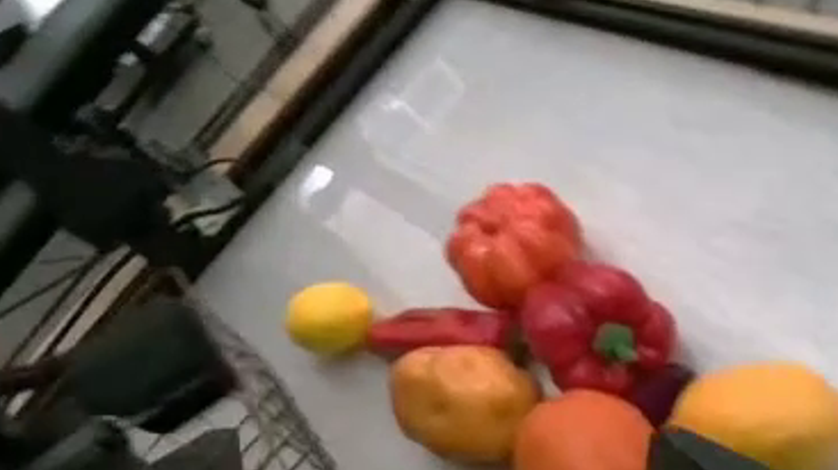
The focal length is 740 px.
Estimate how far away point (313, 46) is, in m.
0.82
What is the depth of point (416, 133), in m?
0.65
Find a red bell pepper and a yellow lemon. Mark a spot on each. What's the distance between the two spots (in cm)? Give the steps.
Red bell pepper: pixel (599, 329), depth ≈ 37.5 cm
Yellow lemon: pixel (329, 311), depth ≈ 52.6 cm
Offset in the image plane ≈ 14.7 cm
Depth offset = 52.6 − 37.5 = 15.1 cm
Total distance = √(offset in the image plane² + depth offset²) = √(14.7² + 15.1²) = 21.1 cm
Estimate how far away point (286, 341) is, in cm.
60.8
